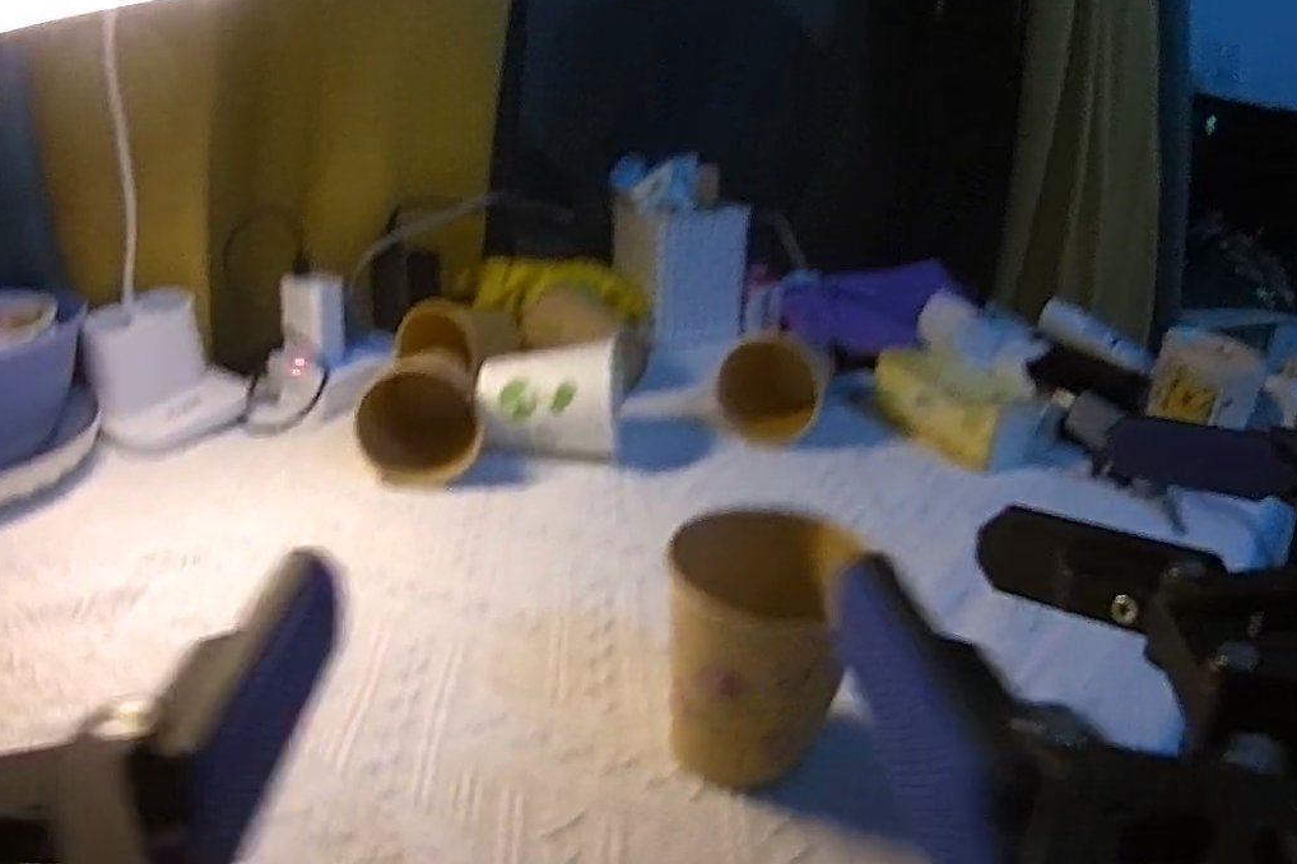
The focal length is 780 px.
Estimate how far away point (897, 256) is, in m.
1.208
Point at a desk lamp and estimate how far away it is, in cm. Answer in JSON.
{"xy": [150, 375], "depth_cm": 46.7}
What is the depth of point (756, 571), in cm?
27.0
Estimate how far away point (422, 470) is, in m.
0.440
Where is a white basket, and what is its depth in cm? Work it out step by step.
Pixel: (688, 260)
Endpoints: (617, 269), (744, 274)
Span in pixels = √((744 − 617)² + (274 − 269)²) = 127 px
Physical span ≈ 11.5 cm
Distance = focal length × physical span / span in pixels = 780 × 11.5 / 127 = 70.6 cm
